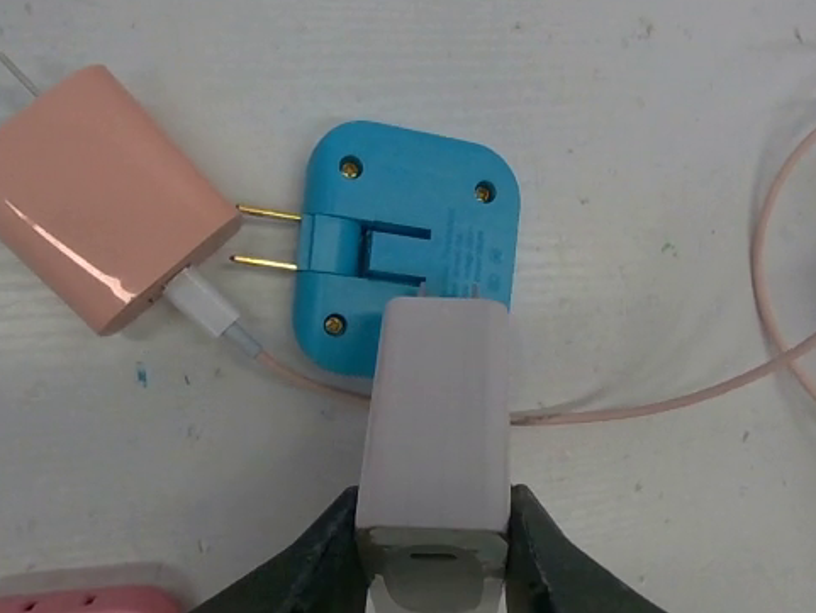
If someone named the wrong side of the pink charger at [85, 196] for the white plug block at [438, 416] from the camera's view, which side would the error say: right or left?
Left
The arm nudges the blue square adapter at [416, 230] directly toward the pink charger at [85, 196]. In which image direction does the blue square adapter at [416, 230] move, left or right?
Left
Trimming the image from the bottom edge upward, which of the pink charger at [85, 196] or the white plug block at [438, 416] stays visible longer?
The pink charger
